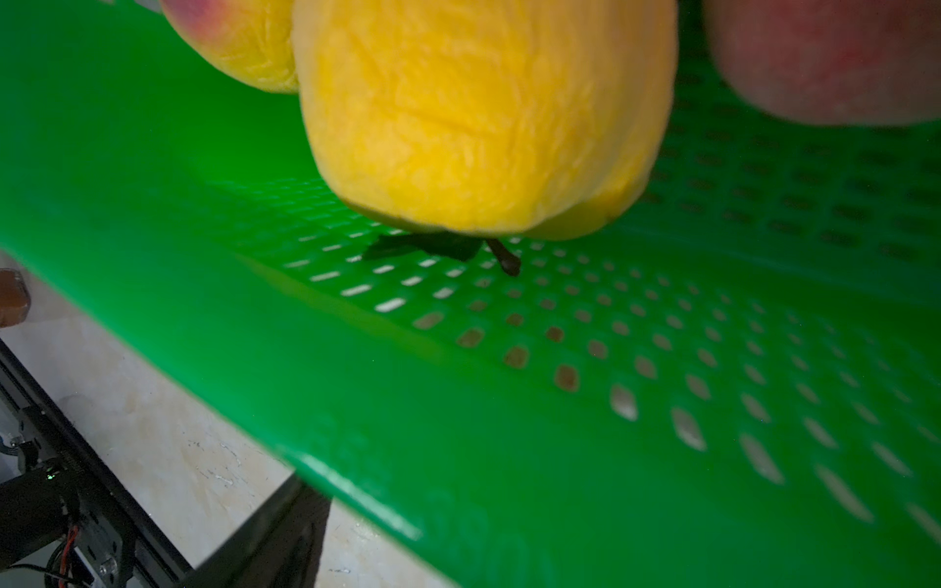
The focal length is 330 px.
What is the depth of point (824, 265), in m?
0.092
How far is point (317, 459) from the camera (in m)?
0.039
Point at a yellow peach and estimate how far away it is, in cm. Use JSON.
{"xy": [483, 112], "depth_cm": 4.6}
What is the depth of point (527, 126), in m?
0.046
